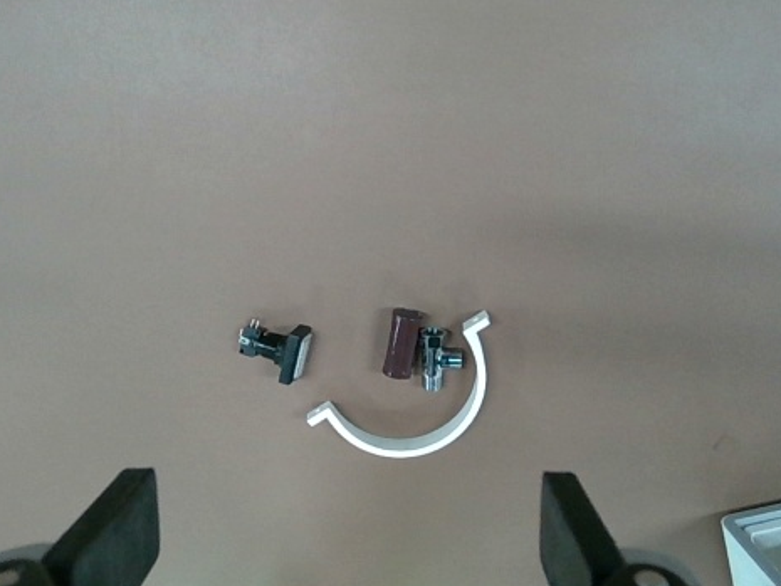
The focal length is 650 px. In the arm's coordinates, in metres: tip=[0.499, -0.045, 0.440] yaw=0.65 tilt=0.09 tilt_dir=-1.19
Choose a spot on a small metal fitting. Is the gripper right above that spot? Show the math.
Small metal fitting: at (286, 348)
Where the gripper would land: (390, 244)
Offset right in the picture ≈ -0.097 m
Offset up in the picture ≈ -0.091 m
Picture right, in the arm's axes = (cos(yaw), sin(yaw)) = (cos(0.65), sin(0.65)) = (0.796, 0.605)
Picture up, in the arm's axes = (-sin(yaw), cos(yaw)) = (-0.605, 0.796)
Move = offset right * picture right + offset up * picture up = -0.097 * (0.796, 0.605) + (-0.091) * (-0.605, 0.796) = (-0.022, -0.131) m
New position = tip + move = (0.499, -0.045) + (-0.022, -0.131) = (0.477, -0.176) m
Length of the move = sqrt((-0.022)^2 + (-0.131)^2) = 0.133 m
Lined up (within 0.02 m)? 0.133 >= 0.02, so no
